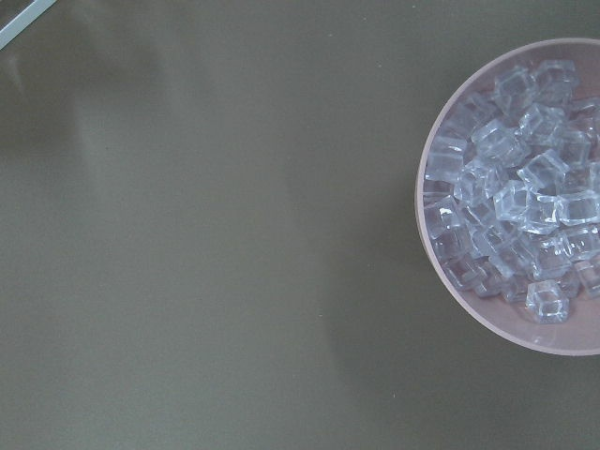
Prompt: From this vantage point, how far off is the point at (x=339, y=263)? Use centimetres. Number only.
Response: 36.5

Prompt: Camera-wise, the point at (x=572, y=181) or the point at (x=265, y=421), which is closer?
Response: point at (x=572, y=181)

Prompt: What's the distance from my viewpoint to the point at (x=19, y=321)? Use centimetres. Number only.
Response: 36.5

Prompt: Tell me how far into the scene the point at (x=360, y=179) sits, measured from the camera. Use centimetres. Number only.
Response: 36.6

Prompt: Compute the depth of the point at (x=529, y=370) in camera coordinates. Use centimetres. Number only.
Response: 36.3

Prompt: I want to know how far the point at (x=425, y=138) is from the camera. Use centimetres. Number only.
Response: 36.7

